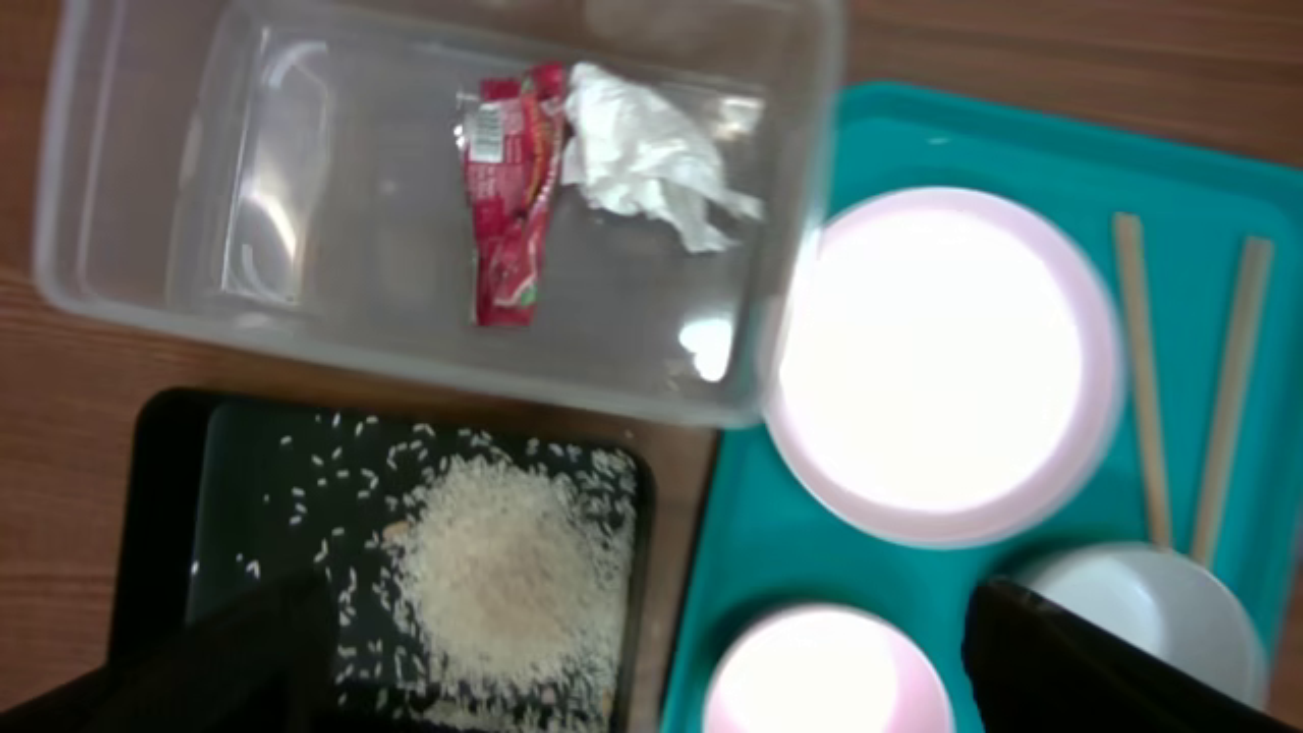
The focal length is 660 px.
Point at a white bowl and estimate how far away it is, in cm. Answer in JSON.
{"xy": [943, 410], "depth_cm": 36.1}
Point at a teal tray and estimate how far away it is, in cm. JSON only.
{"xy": [921, 139], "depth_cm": 36.2}
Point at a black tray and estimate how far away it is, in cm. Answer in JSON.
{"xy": [159, 601], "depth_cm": 36.2}
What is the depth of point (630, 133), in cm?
31.9
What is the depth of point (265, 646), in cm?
7.8
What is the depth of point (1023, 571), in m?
0.359
